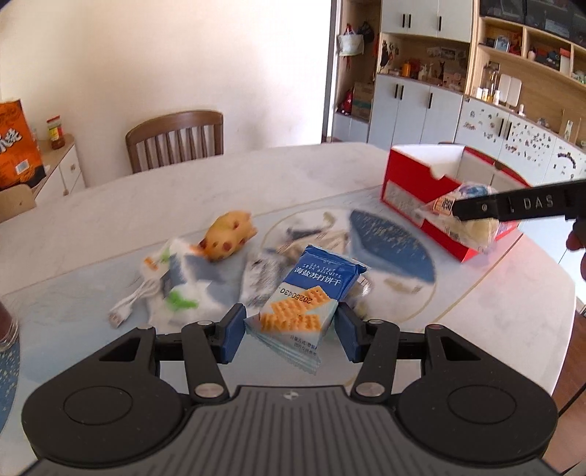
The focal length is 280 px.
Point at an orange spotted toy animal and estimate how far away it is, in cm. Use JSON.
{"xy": [229, 233], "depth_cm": 33.1}
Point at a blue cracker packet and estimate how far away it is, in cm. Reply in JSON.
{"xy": [293, 319], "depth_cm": 14.0}
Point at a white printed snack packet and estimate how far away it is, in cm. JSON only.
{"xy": [477, 235], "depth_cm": 18.9}
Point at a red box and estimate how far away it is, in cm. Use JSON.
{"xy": [420, 174], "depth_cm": 39.8}
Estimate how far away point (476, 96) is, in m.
1.555
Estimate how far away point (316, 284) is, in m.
0.158
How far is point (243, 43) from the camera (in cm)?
99.2
